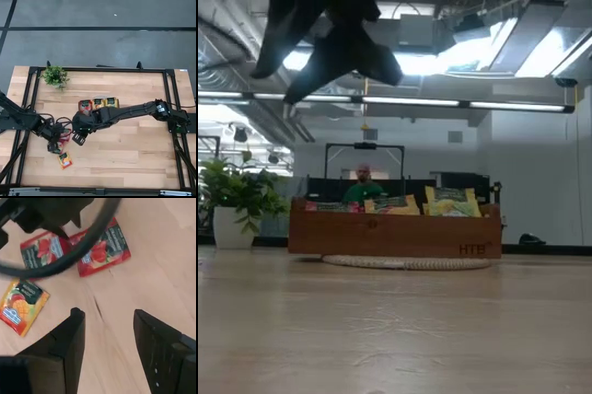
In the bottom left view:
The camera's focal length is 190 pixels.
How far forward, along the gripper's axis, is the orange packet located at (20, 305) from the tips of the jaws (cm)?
16.0 centimetres more.

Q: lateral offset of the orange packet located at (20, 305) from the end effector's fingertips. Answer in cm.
My estimate is 12.1 centimetres to the left.

